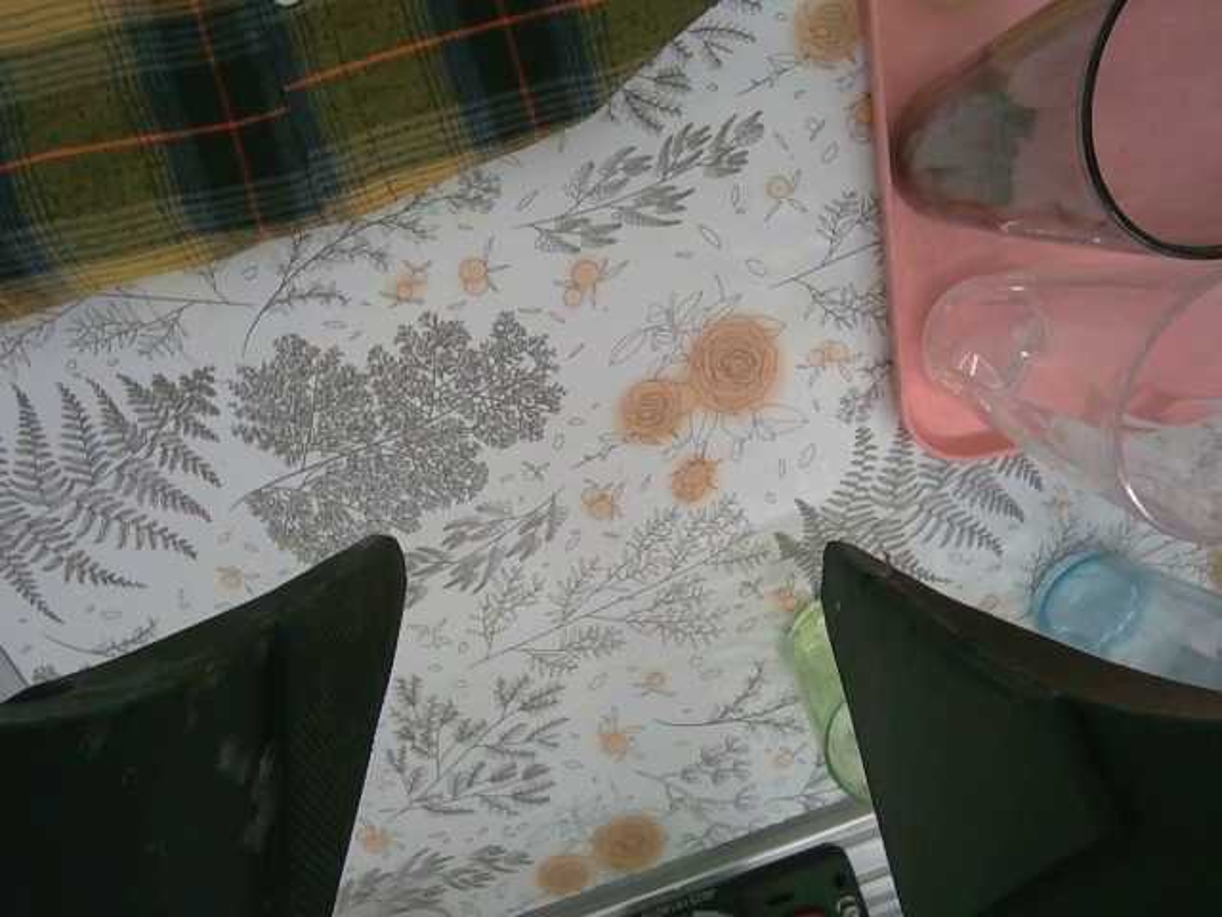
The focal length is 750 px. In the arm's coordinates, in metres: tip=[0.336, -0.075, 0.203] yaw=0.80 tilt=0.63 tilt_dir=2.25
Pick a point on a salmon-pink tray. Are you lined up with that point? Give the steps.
Salmon-pink tray: pixel (919, 37)
Going straight down, the gripper lands at: (579, 396)
Error right in the image ≈ 0.141 m
Error up in the image ≈ 0.146 m
Image right, in the arm's axes = (cos(yaw), sin(yaw)) = (cos(0.80), sin(0.80)) = (0.697, 0.717)
Image up, in the arm's axes = (-sin(yaw), cos(yaw)) = (-0.717, 0.697)
Move = error right × image right + error up × image up = 0.141 × (0.697, 0.717) + 0.146 × (-0.717, 0.697) = (-0.006, 0.203) m
Target = tip + move = (0.336, -0.075) + (-0.006, 0.203) = (0.330, 0.128) m
Distance to move = √((-0.006)² + 0.203²) = 0.203 m
Lined up (within 0.02 m)? 0.203 ≥ 0.02, so no
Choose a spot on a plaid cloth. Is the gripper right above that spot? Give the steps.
Plaid cloth: pixel (180, 132)
Going straight down, the gripper lands at: (579, 396)
Error right in the image ≈ -0.146 m
Error up in the image ≈ 0.105 m
Image right, in the arm's axes = (cos(yaw), sin(yaw)) = (cos(0.80), sin(0.80)) = (0.697, 0.717)
Image up, in the arm's axes = (-sin(yaw), cos(yaw)) = (-0.717, 0.697)
Move = error right × image right + error up × image up = -0.146 × (0.697, 0.717) + 0.105 × (-0.717, 0.697) = (-0.177, -0.031) m
Target = tip + move = (0.336, -0.075) + (-0.177, -0.031) = (0.159, -0.106) m
Distance to move = √((-0.177)² + (-0.031)²) = 0.180 m
Lined up (within 0.02 m)? 0.180 ≥ 0.02, so no
